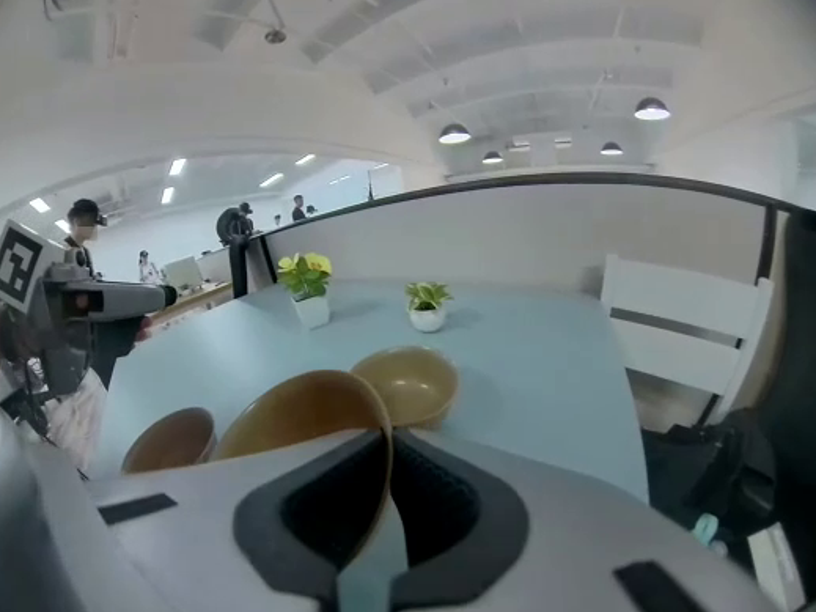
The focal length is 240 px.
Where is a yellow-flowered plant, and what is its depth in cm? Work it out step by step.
Pixel: (305, 272)
Edge pixels: (279, 277), (329, 277)
Size in pixels = 329 - 279 = 50 px
Real size ~ 10.0 cm
Distance = focal length * real size / size in pixels = 240 * 10.0 / 50 = 48.0 cm
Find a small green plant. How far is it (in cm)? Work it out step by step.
Pixel: (425, 294)
Edge pixels: (409, 297), (452, 297)
Size in pixels = 452 - 409 = 43 px
Real size ~ 7.0 cm
Distance = focal length * real size / size in pixels = 240 * 7.0 / 43 = 39.1 cm
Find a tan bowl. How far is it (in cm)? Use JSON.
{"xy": [414, 383], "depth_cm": 26.4}
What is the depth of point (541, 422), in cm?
19.9
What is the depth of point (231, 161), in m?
3.661
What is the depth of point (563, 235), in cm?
44.8
